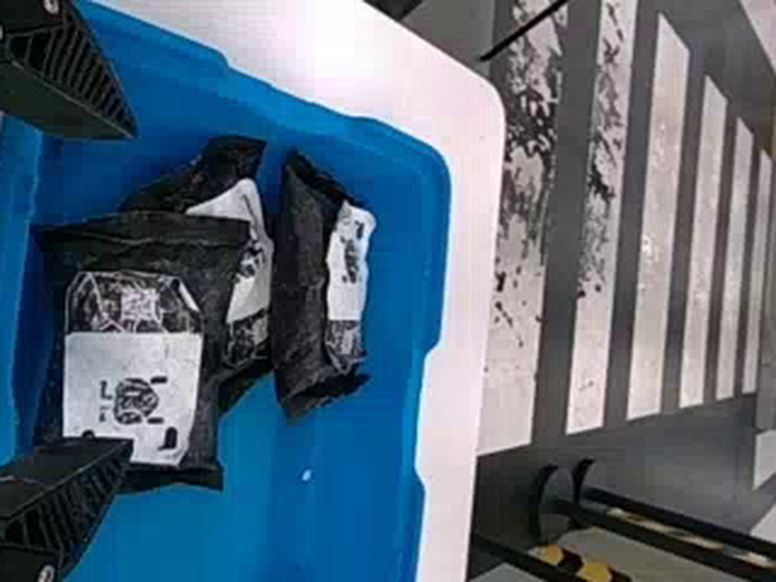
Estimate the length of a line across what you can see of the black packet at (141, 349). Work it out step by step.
True span: about 13.5 cm
Opposite edges: (139, 491), (143, 214)
Span in the image = sqrt((143 - 139)^2 + (491 - 214)^2) = 277 px
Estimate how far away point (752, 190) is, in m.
4.571
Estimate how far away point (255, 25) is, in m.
0.315
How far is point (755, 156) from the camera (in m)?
4.549
